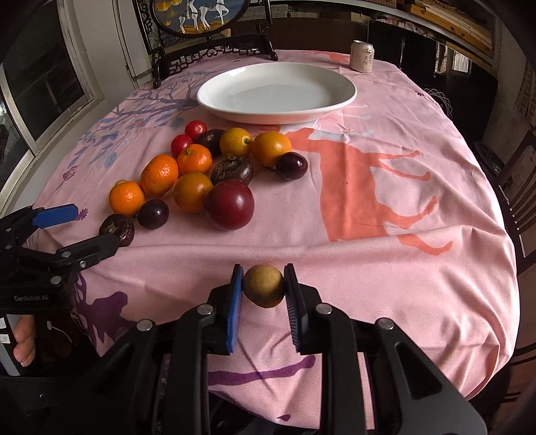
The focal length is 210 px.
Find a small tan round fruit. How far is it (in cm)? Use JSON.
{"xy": [263, 284], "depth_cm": 10.6}
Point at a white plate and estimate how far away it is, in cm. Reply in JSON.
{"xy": [214, 100], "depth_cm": 29.2}
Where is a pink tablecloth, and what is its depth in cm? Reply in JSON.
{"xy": [385, 267], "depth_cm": 13.1}
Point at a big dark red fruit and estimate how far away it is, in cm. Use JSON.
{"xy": [229, 205], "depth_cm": 14.7}
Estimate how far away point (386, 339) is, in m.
0.056
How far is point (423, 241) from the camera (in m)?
0.126
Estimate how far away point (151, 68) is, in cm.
111.7
